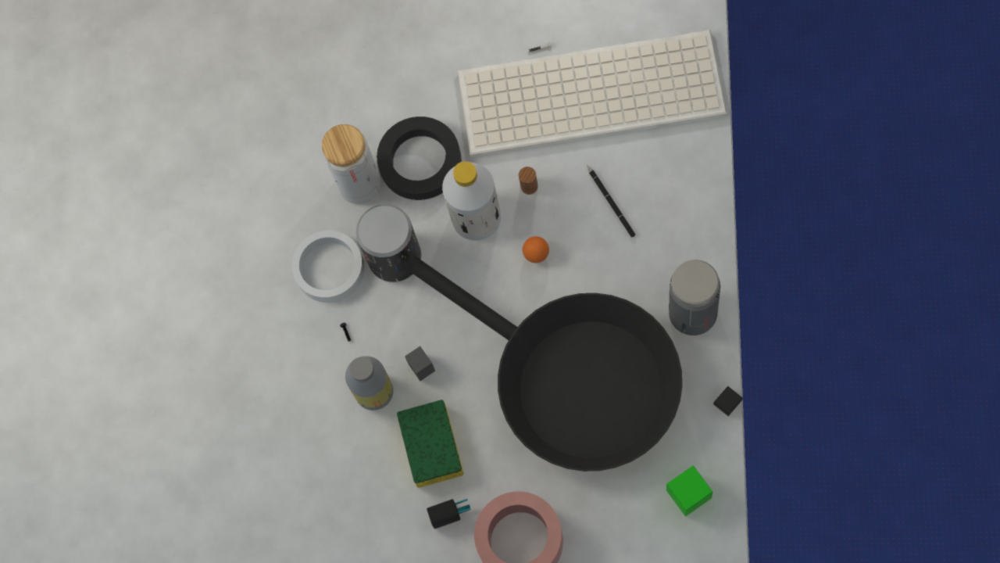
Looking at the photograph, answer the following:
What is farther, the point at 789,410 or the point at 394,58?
the point at 789,410

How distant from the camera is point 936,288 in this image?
10.739 ft

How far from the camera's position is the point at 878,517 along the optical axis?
314.8 centimetres

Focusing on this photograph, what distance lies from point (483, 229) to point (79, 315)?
56.8 centimetres

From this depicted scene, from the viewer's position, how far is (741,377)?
234.5cm

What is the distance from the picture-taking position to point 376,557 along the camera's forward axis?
90.78 inches

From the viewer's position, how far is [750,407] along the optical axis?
10.596ft

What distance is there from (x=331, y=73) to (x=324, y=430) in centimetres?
51.9

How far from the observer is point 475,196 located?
7.599ft

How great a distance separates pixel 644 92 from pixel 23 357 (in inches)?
36.41

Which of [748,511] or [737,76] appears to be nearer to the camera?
[748,511]

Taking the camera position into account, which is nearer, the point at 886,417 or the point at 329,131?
the point at 329,131

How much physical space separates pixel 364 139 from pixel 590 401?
455mm

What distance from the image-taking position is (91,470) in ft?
7.789

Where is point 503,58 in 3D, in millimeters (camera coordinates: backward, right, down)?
(-2520, 5, -315)

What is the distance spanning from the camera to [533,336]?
7.758 ft

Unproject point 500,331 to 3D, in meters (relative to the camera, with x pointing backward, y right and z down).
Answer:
(-2.345, 0.001, 0.065)
